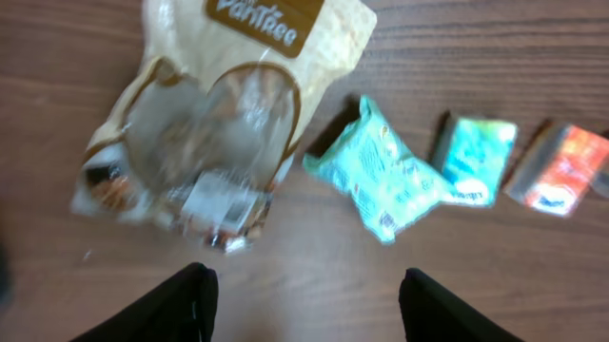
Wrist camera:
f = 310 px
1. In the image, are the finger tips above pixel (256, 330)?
Yes.
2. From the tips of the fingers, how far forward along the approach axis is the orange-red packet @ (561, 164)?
It's 16.2 centimeters.
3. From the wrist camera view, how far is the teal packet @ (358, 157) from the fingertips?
It measures 14.8 centimeters.
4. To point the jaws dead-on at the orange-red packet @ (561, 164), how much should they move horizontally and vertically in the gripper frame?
The in-plane displacement from the gripper axis to the orange-red packet @ (561, 164) amounts to 21.5 centimeters right and 3.5 centimeters down.
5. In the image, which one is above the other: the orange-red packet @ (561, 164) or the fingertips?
The orange-red packet @ (561, 164) appears above the fingertips in the image.
